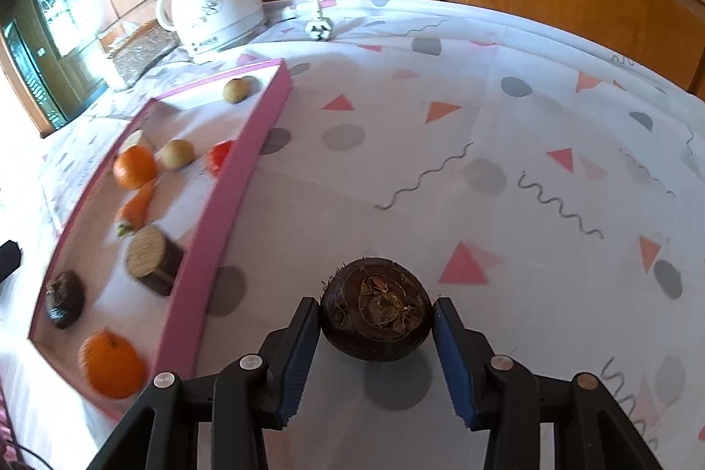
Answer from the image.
Q: Would a gripper nudging the carrot straight to the image's closest side edge push it left or right?
A. right
B. left
A: B
Q: Is the tomato at <216, 155> more or less of a hazard to an arm working on the left side of the view than to one on the right?
A. less
B. more
A: B
Q: Would the camera flash's light be stronger by the time it reached the dark round fruit at <375, 310> than at the tomato at <216, 155>?
A. no
B. yes
A: B
Q: Rotate the picture so its left edge becomes the top. Is the dark round fruit at <375, 310> now below or above the carrot?
A. above
B. below
A: B
Q: Should a planner that only sees the left half of the picture be able to grasp the tomato at <216, 155>?
A. yes
B. no
A: A
Q: Which of the dark round fruit at <375, 310> or the tomato at <216, 155> leaves more empty space between itself and the top of the image?
A. the dark round fruit
B. the tomato
A: A
